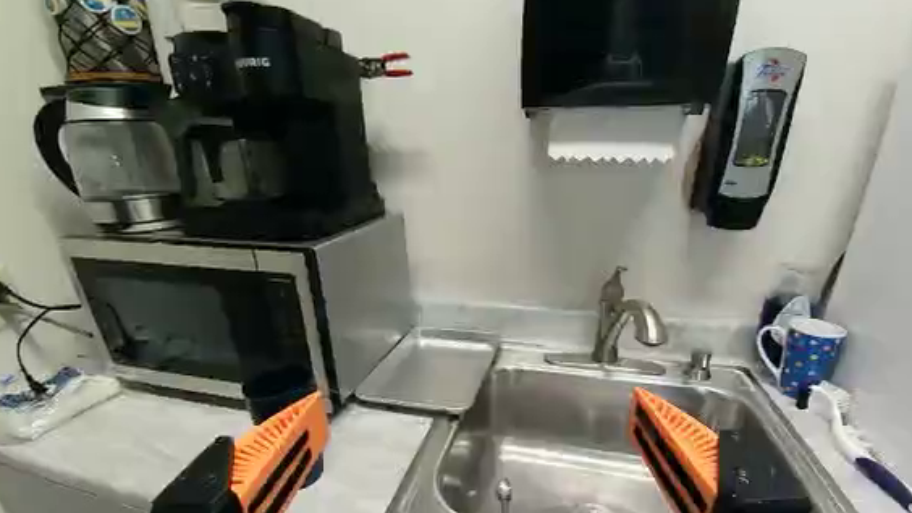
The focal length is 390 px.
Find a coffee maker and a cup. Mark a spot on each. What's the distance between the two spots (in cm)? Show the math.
Coffee maker: at (272, 143), depth ≈ 67.7 cm
Cup: at (810, 340), depth ≈ 69.3 cm
Offset across the image ≈ 102.7 cm
Depth offset = 69.3 - 67.7 = 1.6 cm
Distance = sqrt(offset across the image^2 + depth offset^2) = sqrt(102.7^2 + 1.6^2) = 102.7 cm
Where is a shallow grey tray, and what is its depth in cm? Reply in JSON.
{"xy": [434, 373], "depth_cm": 85.0}
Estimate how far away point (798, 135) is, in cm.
70.9
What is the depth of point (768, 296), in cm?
84.0
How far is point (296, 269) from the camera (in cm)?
57.5
